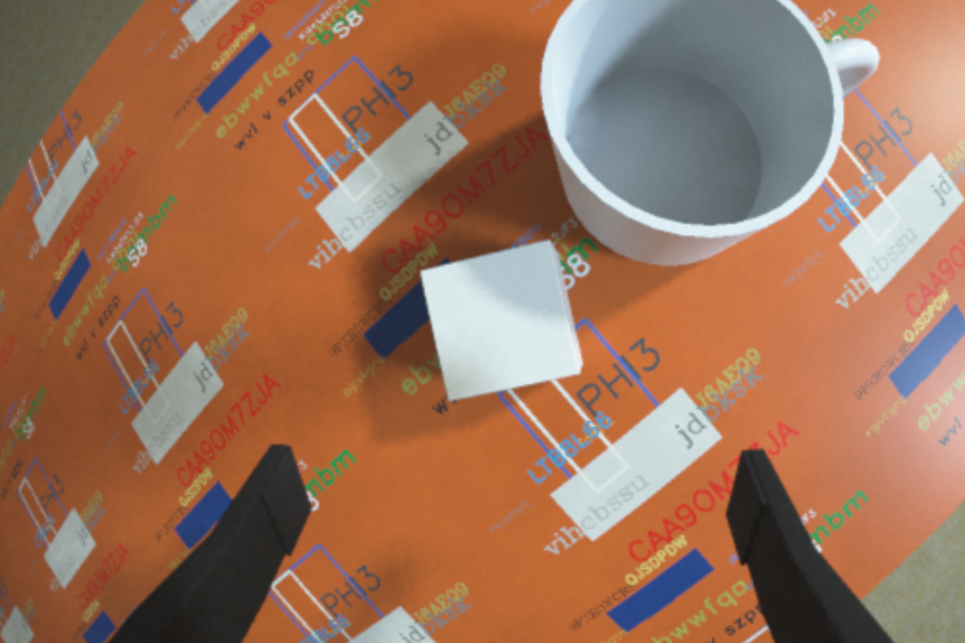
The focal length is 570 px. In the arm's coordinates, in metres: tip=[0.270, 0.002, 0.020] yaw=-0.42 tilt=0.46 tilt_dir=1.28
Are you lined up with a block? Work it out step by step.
Block: at (502, 321)
Where the gripper would land: (553, 405)
Error right in the picture ≈ -0.013 m
Error up in the picture ≈ 0.034 m
Picture right, in the arm's axes = (cos(yaw), sin(yaw)) = (cos(-0.42), sin(-0.42)) = (0.913, -0.408)
Picture up, in the arm's axes = (-sin(yaw), cos(yaw)) = (0.408, 0.913)
Move = error right × picture right + error up × picture up = -0.013 × (0.913, -0.408) + 0.034 × (0.408, 0.913) = (0.002, 0.036) m
Goal = tip + move = (0.270, 0.002) + (0.002, 0.036) = (0.272, 0.038) m
Length of the move = √(0.002² + 0.036²) = 0.036 m
Lined up (within 0.02 m)? 0.036 ≥ 0.02, so no
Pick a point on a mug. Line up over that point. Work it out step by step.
Mug: at (691, 107)
Where the gripper would land: (553, 405)
Error right in the picture ≈ 0.059 m
Error up in the picture ≈ 0.123 m
Picture right, in the arm's axes = (cos(yaw), sin(yaw)) = (cos(-0.42), sin(-0.42)) = (0.913, -0.408)
Picture up, in the arm's axes = (-sin(yaw), cos(yaw)) = (0.408, 0.913)
Move = error right × picture right + error up × picture up = 0.059 × (0.913, -0.408) + 0.123 × (0.408, 0.913) = (0.104, 0.088) m
Goal = tip + move = (0.270, 0.002) + (0.104, 0.088) = (0.374, 0.090) m
Length of the move = √(0.104² + 0.088²) = 0.136 m
Lined up before the move (within 0.02 m)? 0.136 ≥ 0.02, so no
